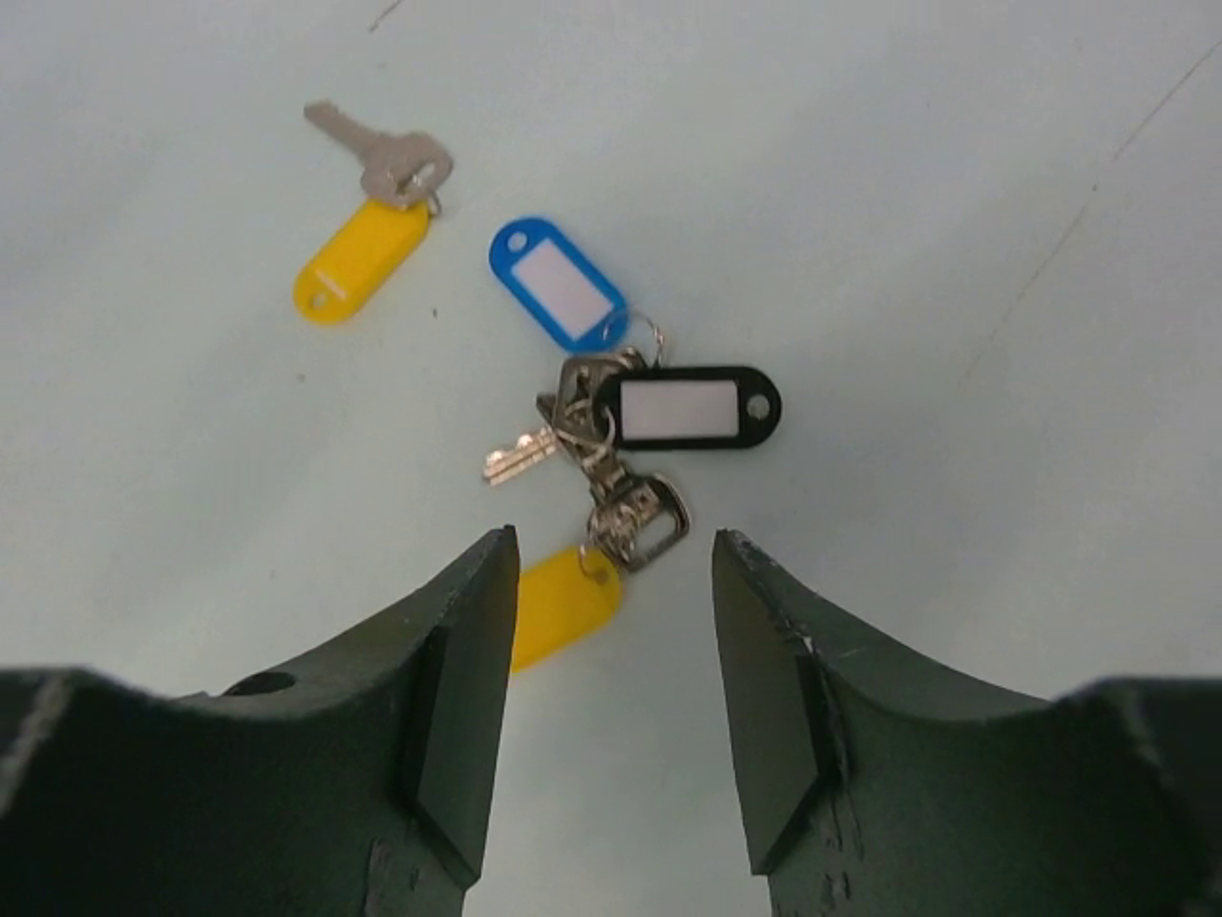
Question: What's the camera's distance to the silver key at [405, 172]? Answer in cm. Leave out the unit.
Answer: 21.8

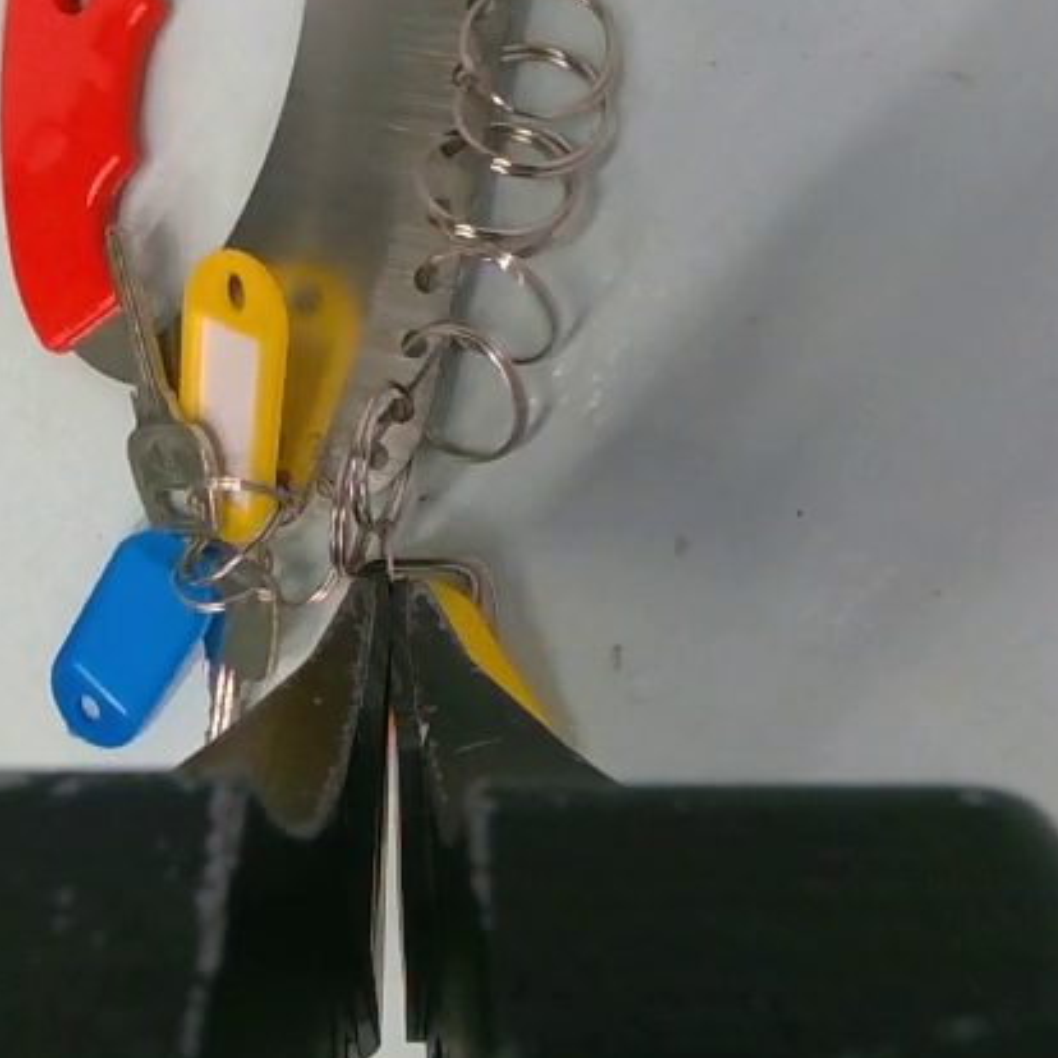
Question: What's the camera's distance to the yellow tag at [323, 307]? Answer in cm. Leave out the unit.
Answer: 15.7

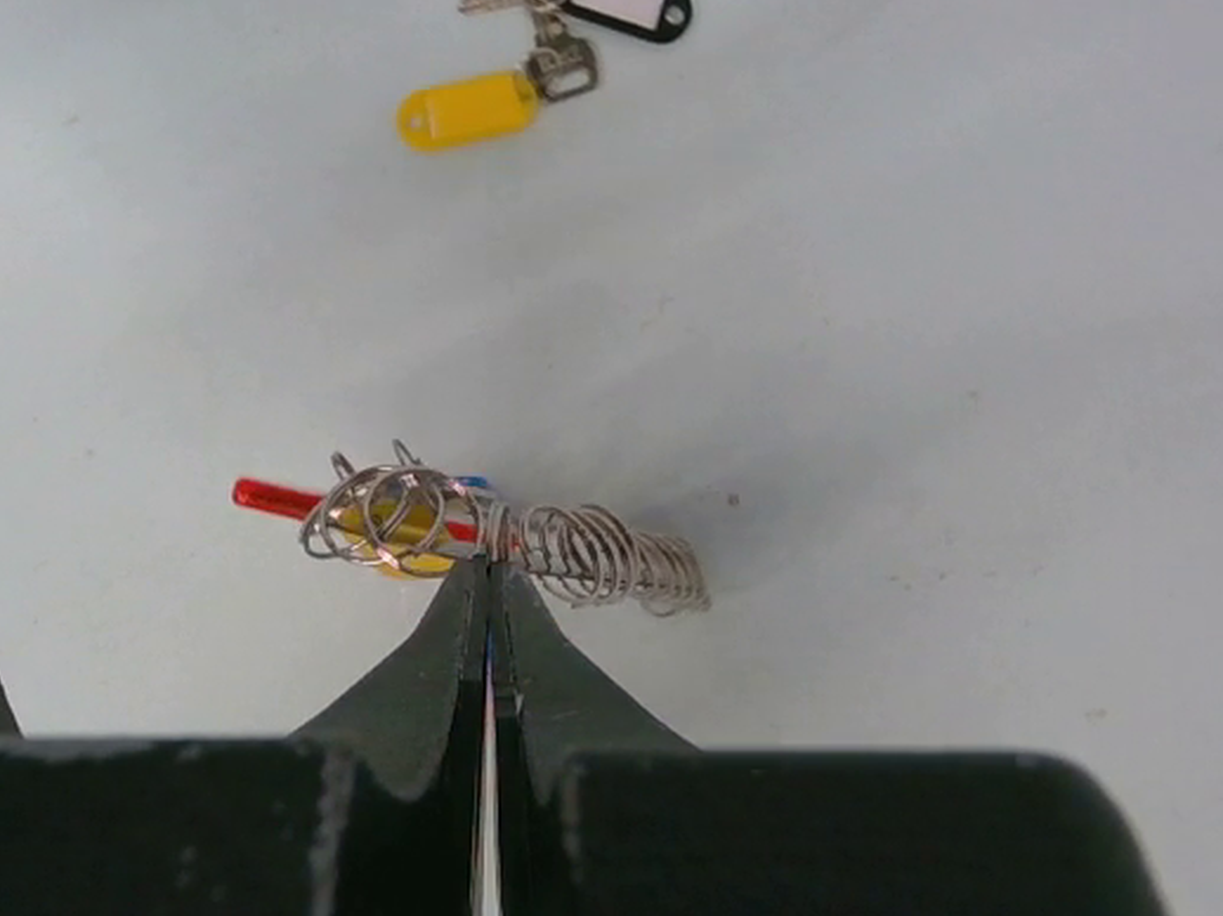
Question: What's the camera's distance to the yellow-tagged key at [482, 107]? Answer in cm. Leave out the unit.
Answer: 31.3

